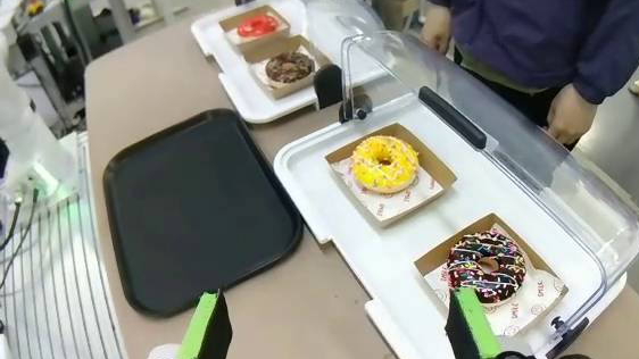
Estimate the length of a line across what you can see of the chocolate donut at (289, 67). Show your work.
True size ≈ 8.8 cm
Edge pixels: (266, 74), (311, 60)
Apparent size = sqrt((311 - 266)^2 + (74 - 60)^2) = 47 px
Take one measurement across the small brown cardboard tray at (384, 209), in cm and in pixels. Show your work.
True size ≈ 12.9 cm
Edge pixels: (350, 194), (429, 150)
Apparent size = sqrt((429 - 350)^2 + (194 - 150)^2) = 90 px
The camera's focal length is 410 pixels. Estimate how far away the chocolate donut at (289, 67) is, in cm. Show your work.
Distance from the camera = focal length * true size / apparent size = 410 * 8.8 / 47 = 76.8 cm
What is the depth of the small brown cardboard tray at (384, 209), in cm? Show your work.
Distance from the camera = focal length * true size / apparent size = 410 * 12.9 / 90 = 58.8 cm
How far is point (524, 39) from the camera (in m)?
0.61
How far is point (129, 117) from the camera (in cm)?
74.7
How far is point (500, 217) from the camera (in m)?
0.51
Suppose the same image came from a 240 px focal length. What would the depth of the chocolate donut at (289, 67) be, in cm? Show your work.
Distance from the camera = focal length * true size / apparent size = 240 * 8.8 / 47 = 44.9 cm
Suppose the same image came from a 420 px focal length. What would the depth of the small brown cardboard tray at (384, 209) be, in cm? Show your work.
Distance from the camera = focal length * true size / apparent size = 420 * 12.9 / 90 = 60.2 cm
